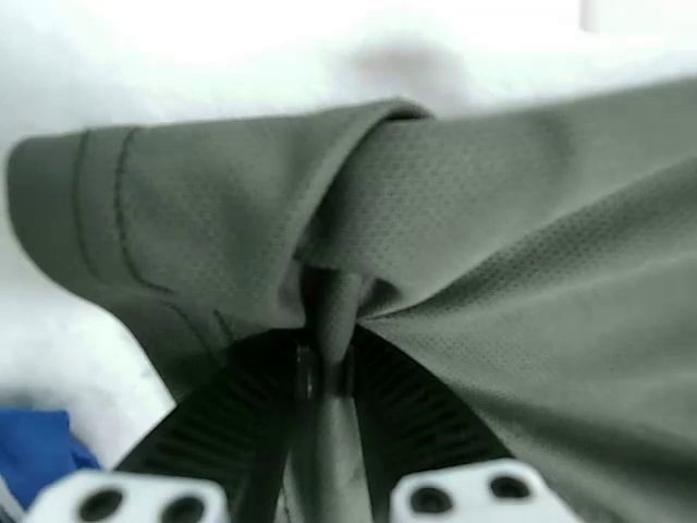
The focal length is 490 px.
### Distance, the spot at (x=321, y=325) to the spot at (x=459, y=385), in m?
About 0.049m.

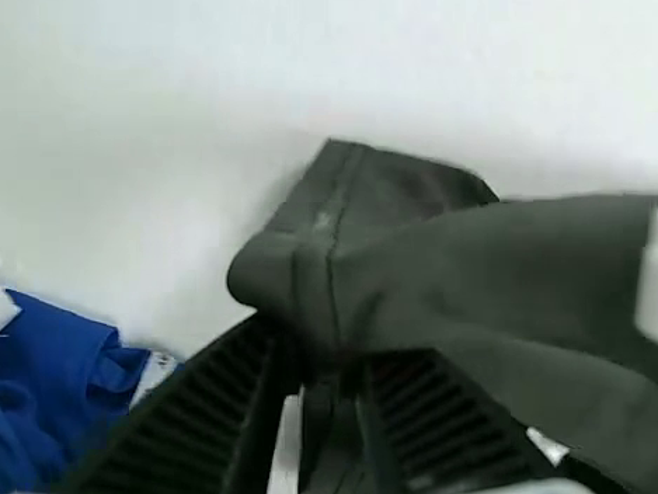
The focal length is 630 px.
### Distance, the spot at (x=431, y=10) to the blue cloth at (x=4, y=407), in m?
About 0.247m.

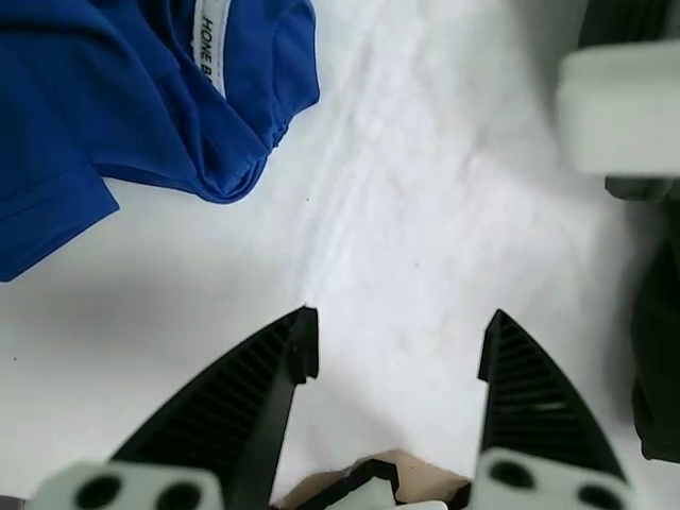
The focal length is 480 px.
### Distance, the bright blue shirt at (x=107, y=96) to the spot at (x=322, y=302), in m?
About 0.114m.

